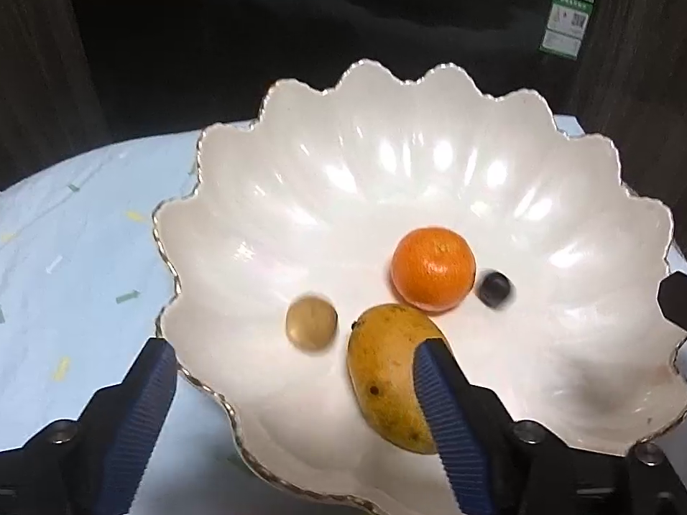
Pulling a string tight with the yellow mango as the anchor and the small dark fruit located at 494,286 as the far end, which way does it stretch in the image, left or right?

Right.

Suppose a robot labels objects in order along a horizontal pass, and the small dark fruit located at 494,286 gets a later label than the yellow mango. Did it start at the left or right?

Left.

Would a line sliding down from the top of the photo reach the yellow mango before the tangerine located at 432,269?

No.

